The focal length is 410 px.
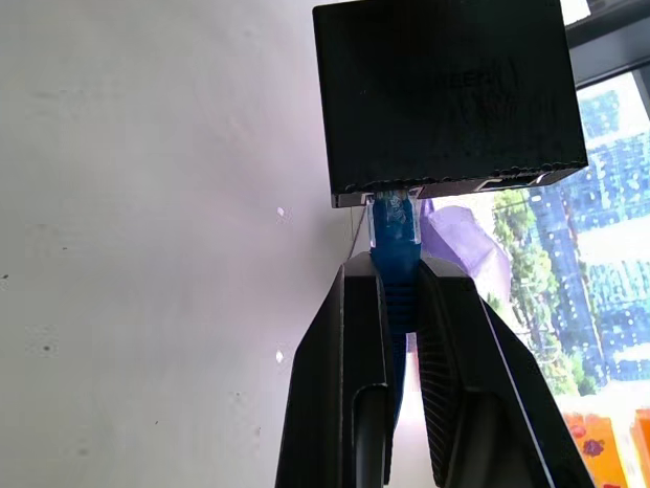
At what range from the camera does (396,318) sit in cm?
8.8

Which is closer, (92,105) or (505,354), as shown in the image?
(505,354)

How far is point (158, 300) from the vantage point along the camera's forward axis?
0.526ft

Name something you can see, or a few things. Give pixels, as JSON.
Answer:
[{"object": "blue Ethernet cable", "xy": [395, 235]}]

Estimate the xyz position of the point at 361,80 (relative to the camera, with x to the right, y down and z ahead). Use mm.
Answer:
(8, -34, 85)

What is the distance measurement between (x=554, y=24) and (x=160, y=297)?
151mm

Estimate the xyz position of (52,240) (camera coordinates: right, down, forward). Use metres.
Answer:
(-0.089, -0.001, 0.133)

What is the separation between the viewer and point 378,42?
86 mm

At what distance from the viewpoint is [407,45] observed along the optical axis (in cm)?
8.6

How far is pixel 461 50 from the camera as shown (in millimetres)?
84

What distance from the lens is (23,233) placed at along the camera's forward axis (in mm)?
126

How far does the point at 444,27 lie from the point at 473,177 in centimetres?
3.2

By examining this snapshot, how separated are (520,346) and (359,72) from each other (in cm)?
6.1

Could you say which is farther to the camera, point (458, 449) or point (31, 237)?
point (31, 237)

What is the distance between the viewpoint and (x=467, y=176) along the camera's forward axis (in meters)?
0.08

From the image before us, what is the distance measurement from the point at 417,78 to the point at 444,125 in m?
0.01

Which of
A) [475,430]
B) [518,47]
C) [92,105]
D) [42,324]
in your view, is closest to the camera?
[475,430]

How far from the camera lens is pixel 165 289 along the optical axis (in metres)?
0.17
